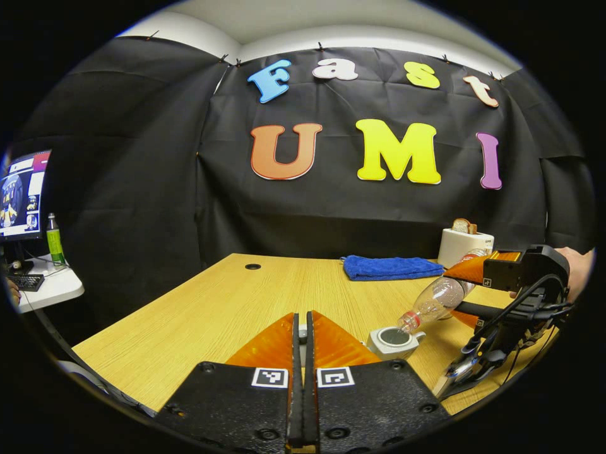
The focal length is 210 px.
* **distance from the white toaster at (464,245) to the folded blue towel at (392,267):** 26.0cm
* **estimated depth of the white toaster at (464,245):** 48.7cm
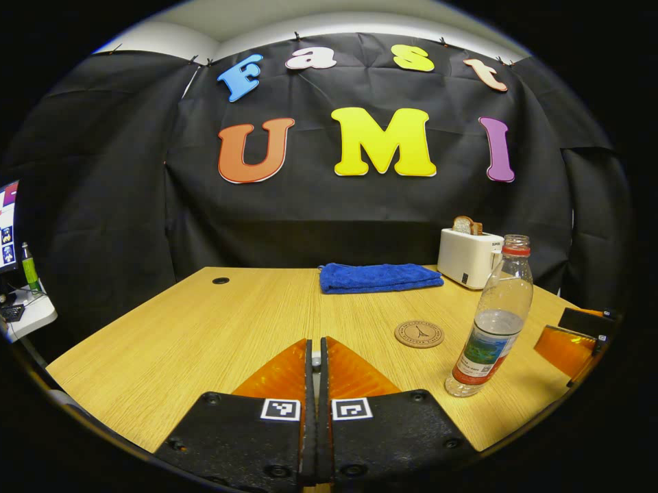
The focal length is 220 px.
* **distance from the bottle at (491,328) to the round coaster at (419,333):** 20.4cm
* **estimated depth of the round coaster at (419,333):** 32.8cm
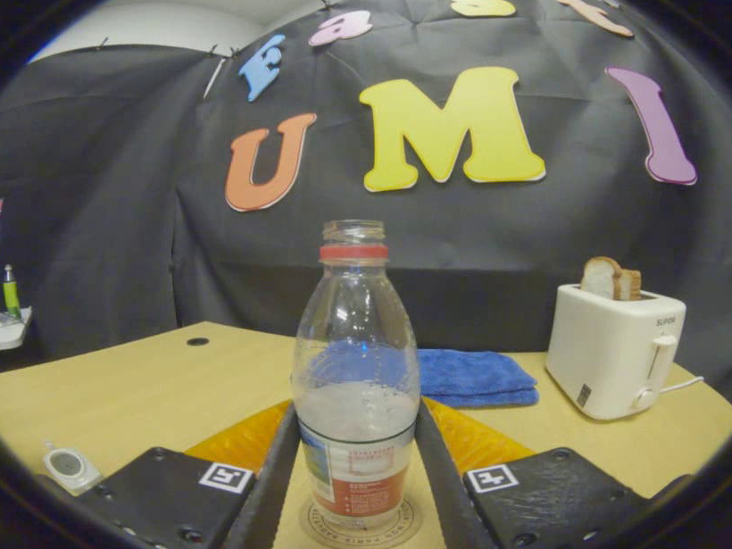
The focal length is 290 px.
* **distance from the folded blue towel at (476,376) to the spot at (187,368):** 49.8cm
* **estimated depth of the folded blue towel at (476,376):** 37.5cm
